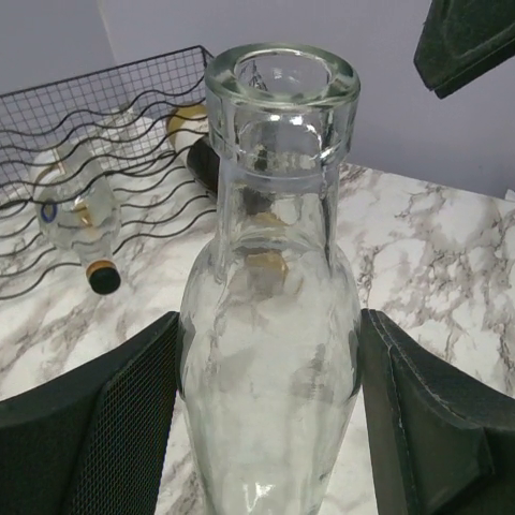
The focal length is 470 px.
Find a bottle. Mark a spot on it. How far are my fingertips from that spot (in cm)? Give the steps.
Where the fingertips would meet: at (271, 322), depth ≈ 14.9 cm
Bottle: at (76, 204), depth ≈ 50.7 cm
Forward = object depth - fingertip depth = 50.7 - 14.9 = 35.8 cm
Right of the fingertips ≈ -23.1 cm
Down from the fingertips ≈ -8.3 cm
Total distance = sqrt(forward^2 + right^2 + down^2) = sqrt(35.8^2 + (-23.1)^2 + (-8.3)^2) = 43.4 cm
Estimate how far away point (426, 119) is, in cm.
64.2
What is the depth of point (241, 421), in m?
0.120
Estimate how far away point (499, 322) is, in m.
0.482
